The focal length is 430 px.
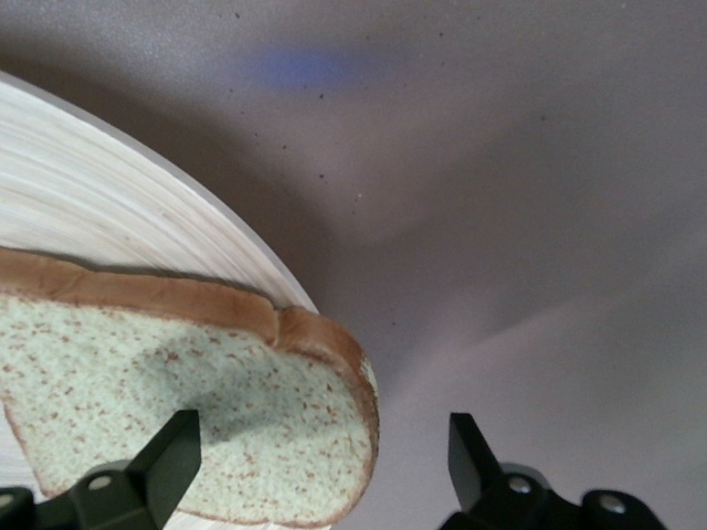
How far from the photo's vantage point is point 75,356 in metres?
0.140

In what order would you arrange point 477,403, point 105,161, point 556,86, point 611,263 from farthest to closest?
1. point 477,403
2. point 611,263
3. point 556,86
4. point 105,161

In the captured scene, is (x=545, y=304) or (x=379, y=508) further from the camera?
(x=379, y=508)

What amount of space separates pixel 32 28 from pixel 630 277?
25.7 cm

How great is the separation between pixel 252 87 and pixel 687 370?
0.872 ft

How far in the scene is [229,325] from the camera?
0.413 ft

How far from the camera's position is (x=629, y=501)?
0.308 ft

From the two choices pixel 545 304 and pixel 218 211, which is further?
pixel 545 304

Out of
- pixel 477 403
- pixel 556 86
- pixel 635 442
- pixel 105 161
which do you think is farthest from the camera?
pixel 635 442

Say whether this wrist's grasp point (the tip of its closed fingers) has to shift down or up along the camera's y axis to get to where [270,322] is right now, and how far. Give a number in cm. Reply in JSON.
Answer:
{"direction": "up", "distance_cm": 4.3}

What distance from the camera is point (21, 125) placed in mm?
112

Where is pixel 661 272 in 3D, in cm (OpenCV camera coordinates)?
(14.7, 0.3, 20.4)

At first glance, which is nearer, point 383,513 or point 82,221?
point 82,221

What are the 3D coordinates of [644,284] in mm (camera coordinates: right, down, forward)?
(140, 8, 206)

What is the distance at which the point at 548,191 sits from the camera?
17.9cm

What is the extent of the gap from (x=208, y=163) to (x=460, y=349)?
142 millimetres

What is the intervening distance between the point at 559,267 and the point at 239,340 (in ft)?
0.483

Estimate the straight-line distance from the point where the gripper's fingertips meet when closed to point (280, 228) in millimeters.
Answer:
78

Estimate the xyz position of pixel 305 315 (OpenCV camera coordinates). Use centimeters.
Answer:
(-1.6, 1.5, 13.5)

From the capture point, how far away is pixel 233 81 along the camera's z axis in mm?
147

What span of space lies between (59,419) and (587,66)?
9.28 inches

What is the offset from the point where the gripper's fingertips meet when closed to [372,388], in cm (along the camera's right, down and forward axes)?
(1.6, -2.1, -2.7)

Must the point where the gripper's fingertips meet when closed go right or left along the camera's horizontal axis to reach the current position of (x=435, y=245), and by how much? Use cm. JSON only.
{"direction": "right", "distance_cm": 4.5}

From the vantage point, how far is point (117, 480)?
0.349ft

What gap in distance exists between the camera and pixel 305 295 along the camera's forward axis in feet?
0.465

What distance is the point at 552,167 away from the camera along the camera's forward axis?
0.174 m

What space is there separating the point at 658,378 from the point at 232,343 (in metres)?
0.235
